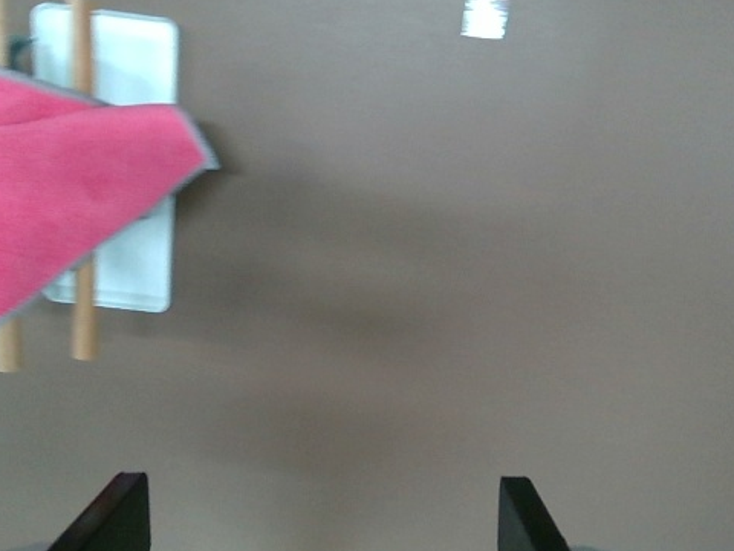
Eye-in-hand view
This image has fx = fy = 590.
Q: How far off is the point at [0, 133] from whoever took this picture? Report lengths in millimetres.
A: about 337 mm
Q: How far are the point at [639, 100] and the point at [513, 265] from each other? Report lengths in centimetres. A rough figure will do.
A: about 17 cm
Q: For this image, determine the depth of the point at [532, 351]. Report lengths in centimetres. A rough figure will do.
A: about 53 cm
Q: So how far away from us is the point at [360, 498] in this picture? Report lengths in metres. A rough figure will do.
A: about 0.58 m
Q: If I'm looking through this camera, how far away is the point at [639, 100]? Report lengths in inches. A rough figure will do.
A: about 18 in
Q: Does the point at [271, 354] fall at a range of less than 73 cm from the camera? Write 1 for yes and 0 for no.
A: 1
